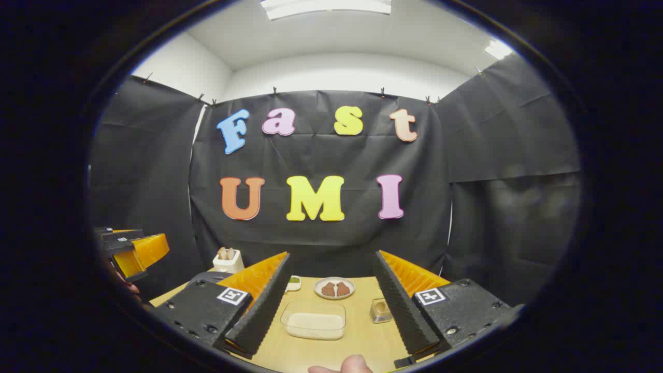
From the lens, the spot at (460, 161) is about 88.0 centimeters away.
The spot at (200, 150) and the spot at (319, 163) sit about 85.1 centimeters from each other.
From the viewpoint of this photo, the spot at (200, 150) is 83.3 centimeters away.
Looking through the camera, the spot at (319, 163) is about 103.4 centimeters away.
